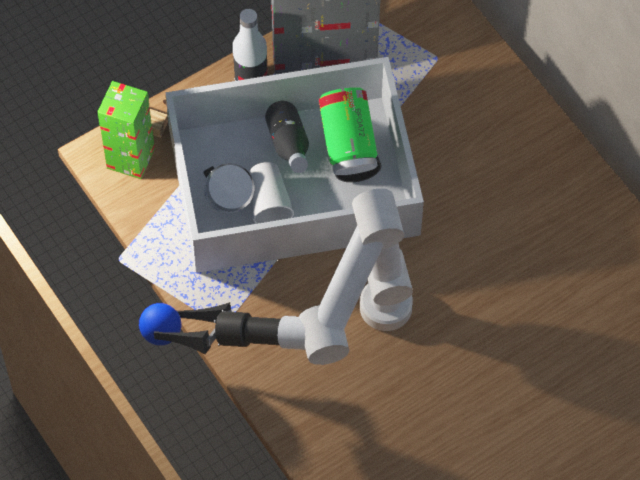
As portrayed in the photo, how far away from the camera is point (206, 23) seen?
5.203 m

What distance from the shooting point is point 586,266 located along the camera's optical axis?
3.967m

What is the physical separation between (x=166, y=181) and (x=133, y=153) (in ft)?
0.337

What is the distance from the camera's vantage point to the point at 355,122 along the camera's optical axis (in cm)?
389.4

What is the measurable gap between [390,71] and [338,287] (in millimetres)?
534

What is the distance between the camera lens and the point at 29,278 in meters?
3.796

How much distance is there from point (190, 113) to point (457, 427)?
0.746 metres

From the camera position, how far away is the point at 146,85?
201.70 inches

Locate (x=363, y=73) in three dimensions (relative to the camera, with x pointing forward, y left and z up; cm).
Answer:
(404.1, -7.7, 29.6)

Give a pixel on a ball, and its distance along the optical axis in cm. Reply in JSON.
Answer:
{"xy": [159, 322], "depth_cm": 375.8}

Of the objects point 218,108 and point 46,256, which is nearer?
point 218,108

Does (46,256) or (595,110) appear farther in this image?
(46,256)

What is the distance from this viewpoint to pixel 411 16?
4214 millimetres

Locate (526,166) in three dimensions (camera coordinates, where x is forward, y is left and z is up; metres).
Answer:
(4.062, -0.369, 0.131)

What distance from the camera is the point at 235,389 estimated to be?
3.854 metres

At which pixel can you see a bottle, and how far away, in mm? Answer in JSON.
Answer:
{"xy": [288, 134], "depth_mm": 3932}

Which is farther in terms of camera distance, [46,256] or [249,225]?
[46,256]

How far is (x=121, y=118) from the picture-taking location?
12.731 ft

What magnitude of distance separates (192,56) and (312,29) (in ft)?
3.895
